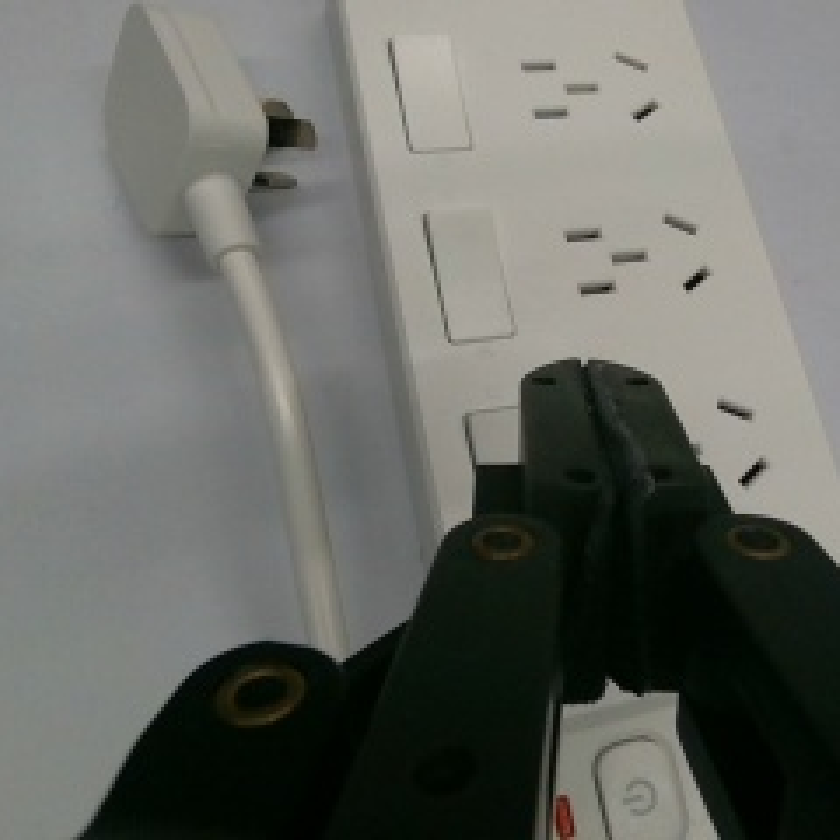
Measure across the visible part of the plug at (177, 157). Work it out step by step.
True span: about 3.9 cm
Edges: (143, 222), (233, 56)
Span in the image = sqrt((233 - 143)^2 + (222 - 56)^2) = 189 px
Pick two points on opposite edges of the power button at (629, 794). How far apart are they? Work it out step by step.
True span: about 1.4 cm
Edges: (604, 801), (678, 782)
Span in the image = sqrt((678 - 604)^2 + (801 - 782)^2) = 76 px
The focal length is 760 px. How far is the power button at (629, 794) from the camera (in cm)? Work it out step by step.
Distance from the camera = focal length * true span / span in the image = 760 * 1.4 / 76 = 14.0 cm
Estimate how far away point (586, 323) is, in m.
0.159
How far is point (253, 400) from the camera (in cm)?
16.4
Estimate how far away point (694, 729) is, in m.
0.075
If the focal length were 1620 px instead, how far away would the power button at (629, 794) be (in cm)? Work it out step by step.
Distance from the camera = focal length * true span / span in the image = 1620 * 1.4 / 76 = 29.8 cm
